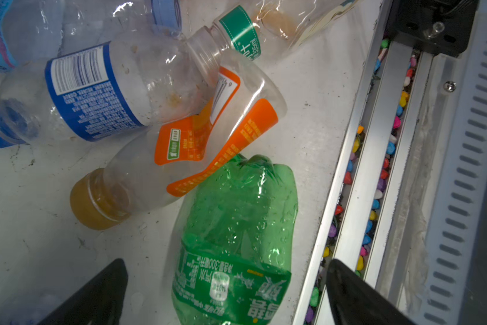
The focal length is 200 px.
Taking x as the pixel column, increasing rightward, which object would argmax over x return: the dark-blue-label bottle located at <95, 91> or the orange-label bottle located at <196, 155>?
The orange-label bottle.

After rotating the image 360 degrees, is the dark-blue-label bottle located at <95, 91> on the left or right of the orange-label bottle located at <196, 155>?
Left.

